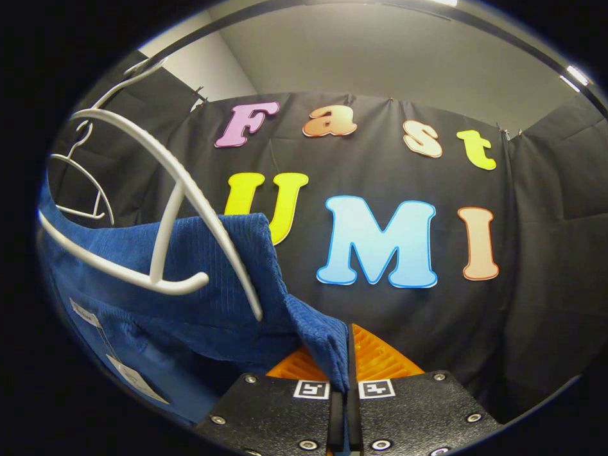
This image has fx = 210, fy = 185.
Q1. What's the spatial distance between the point at (x=282, y=293) and the point at (x=327, y=235) in inches? Tell me briefly.
A1. Straight line: 19.2 inches.

Q2. Work out how far the point at (x=361, y=298) is from the camera's viewpoint. I need it in inches. Tell me briefly.
A2. Estimated at 21.0 inches.

Q3. From this vantage point, how far off is the point at (x=282, y=293) in inches? Tell me briefly.
A3. I'd estimate 5.0 inches.

Q4. Estimate the camera's range to the point at (x=515, y=219). I need it in inches. Tell me briefly.
A4. 19.0 inches, roughly.

Q5. For this image, determine the depth of the point at (x=247, y=137). I need it in inches. Tell me briefly.
A5. Roughly 32.0 inches.

Q6. Report the depth value at the point at (x=327, y=235). I need it in inches. Tell me briefly.
A6. Its depth is about 23.9 inches.

Q7. Which is the more distant of the point at (x=366, y=142) and the point at (x=300, y=256)? Tell me briefly.
A7. My answer is the point at (x=366, y=142).

Q8. In the actual world, the point at (x=366, y=142) is how far from the point at (x=300, y=256) in inches? Tell me briefly.
A8. Straight line: 21.2 inches.

